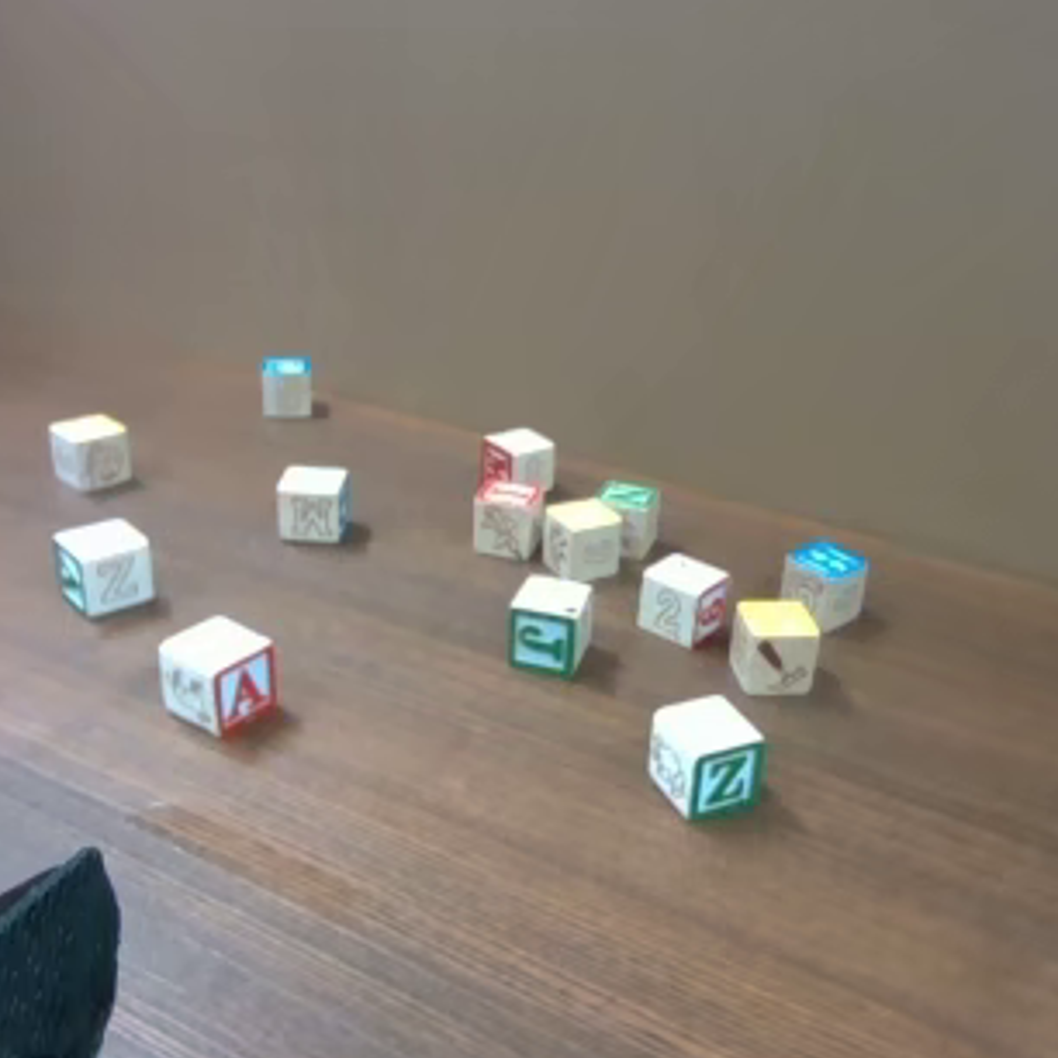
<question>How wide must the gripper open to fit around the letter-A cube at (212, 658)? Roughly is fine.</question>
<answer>41 millimetres</answer>
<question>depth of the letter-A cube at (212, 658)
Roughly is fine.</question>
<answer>415 millimetres</answer>
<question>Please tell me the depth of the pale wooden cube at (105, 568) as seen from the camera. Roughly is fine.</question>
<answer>481 millimetres</answer>
